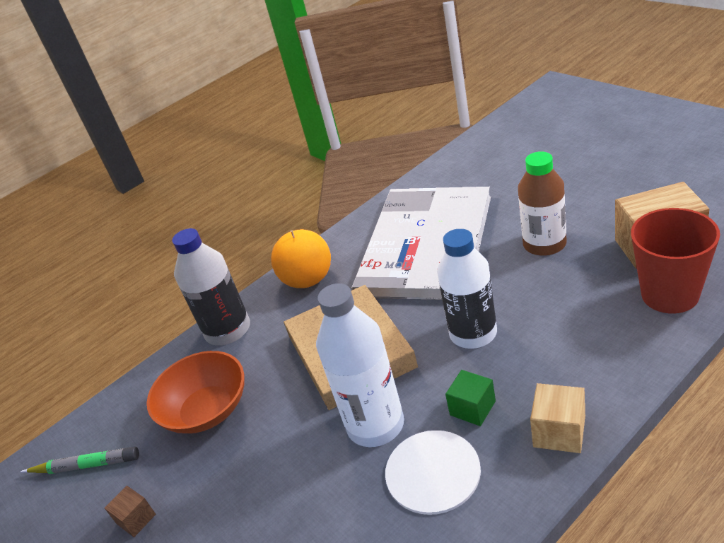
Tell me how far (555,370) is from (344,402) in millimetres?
226

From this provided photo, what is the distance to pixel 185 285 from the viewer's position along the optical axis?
83.8cm

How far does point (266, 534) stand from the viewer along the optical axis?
68.3 centimetres

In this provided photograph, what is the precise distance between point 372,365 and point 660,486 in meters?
1.233

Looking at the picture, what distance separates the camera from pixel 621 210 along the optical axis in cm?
84.0

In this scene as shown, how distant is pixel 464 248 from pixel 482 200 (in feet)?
0.866

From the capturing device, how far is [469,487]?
2.201ft

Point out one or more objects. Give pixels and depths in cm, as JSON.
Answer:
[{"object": "block", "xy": [558, 418], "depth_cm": 66.0}, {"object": "cup", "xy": [673, 274], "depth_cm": 73.8}]

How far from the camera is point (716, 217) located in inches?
34.79

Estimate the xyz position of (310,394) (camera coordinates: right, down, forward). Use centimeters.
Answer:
(-5.6, 13.4, 80.5)

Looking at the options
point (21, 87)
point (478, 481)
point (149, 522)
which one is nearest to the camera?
point (478, 481)

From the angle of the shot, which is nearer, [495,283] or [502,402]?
[502,402]

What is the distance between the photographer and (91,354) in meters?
2.402

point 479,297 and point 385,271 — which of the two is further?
point 385,271

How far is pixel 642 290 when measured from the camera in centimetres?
79.3

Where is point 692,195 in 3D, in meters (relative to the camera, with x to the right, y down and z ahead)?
(0.371, -0.085, 0.826)

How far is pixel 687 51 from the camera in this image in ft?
10.130

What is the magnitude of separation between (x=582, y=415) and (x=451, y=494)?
14.2cm
